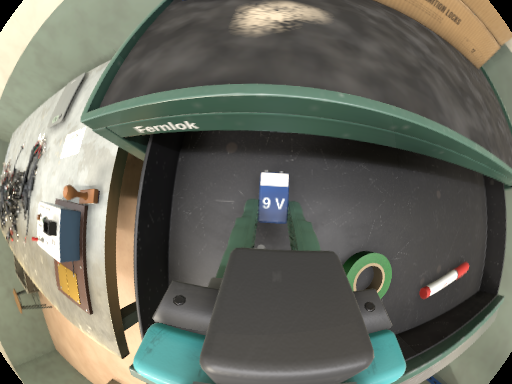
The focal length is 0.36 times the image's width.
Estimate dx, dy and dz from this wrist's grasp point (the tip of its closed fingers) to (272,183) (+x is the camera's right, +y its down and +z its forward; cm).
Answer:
(-0.1, -2.3, -0.6)

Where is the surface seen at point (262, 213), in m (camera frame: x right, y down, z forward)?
(0.006, 0.019, 0.157)

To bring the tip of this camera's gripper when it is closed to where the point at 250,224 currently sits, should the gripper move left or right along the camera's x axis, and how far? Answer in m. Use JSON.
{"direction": "left", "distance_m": 0.019}

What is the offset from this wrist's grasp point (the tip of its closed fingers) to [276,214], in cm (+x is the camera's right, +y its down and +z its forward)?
(0.2, 0.5, -1.1)

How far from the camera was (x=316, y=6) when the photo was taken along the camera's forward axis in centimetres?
10.8

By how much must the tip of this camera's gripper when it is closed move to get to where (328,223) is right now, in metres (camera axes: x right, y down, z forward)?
(0.060, 0.018, 0.011)

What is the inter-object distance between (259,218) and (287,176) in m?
0.04

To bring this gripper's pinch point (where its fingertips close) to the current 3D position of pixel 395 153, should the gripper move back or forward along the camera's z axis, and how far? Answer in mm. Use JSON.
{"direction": "forward", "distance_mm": 20}

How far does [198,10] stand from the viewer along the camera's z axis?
0.375 ft

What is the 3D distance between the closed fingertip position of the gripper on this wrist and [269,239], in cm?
3.5

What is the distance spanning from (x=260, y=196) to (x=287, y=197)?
2.4 centimetres

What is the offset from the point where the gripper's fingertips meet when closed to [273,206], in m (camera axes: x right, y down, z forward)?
(0.000, -0.002, -0.010)

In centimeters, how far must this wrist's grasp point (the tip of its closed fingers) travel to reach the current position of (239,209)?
3.8

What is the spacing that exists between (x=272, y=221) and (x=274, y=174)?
4.2 cm

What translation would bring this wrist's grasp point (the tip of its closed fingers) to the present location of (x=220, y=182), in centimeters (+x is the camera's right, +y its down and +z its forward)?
(-5.4, -2.5, 2.5)

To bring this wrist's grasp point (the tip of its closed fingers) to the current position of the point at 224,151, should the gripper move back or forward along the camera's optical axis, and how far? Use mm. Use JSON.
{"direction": "forward", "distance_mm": 31}

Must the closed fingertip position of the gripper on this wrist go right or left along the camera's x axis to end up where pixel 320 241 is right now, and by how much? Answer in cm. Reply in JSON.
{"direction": "right", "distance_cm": 5.1}

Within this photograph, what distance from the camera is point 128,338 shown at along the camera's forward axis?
0.90m

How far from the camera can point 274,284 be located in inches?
1.44

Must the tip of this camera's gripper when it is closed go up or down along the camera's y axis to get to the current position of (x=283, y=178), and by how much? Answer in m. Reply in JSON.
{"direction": "up", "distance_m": 0.027}
